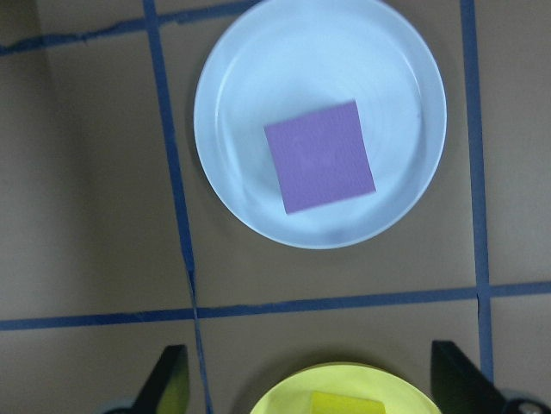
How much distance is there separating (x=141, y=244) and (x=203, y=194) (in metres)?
0.07

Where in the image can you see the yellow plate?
(388, 391)

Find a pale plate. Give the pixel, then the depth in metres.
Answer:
[240,78], 0.316 metres

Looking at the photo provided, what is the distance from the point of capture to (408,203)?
1.033 ft

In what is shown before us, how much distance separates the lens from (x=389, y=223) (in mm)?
318

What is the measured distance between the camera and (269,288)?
34.4cm

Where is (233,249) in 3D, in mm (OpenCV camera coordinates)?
(-39, 37, 342)

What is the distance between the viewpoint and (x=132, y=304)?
35.8 cm

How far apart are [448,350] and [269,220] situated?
208 mm

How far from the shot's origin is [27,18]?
0.33m

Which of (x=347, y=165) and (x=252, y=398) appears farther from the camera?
(x=252, y=398)

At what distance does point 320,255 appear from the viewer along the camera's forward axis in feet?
1.10

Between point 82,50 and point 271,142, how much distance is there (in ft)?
0.58

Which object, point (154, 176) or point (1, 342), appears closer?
point (154, 176)

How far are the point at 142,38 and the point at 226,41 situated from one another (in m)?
0.07

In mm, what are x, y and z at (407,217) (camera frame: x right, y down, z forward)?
(105, 9, 324)

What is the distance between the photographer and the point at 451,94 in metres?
0.31

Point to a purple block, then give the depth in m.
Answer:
[321, 156], 0.314 m

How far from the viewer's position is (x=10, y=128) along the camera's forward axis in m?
0.35

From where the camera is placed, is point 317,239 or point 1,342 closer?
point 317,239
